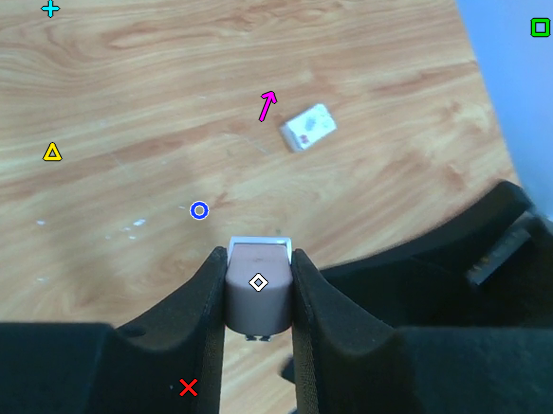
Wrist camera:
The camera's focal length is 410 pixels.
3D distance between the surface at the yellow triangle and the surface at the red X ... 11.2 inches.
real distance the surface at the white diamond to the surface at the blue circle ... 9.6 inches.
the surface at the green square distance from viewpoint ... 23.7 inches.
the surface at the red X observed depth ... 2.5 inches.
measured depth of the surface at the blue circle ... 13.9 inches.
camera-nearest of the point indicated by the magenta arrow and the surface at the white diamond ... The surface at the white diamond.
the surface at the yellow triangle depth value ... 11.6 inches.
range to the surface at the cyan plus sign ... 12.1 inches.
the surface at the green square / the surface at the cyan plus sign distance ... 25.2 inches.
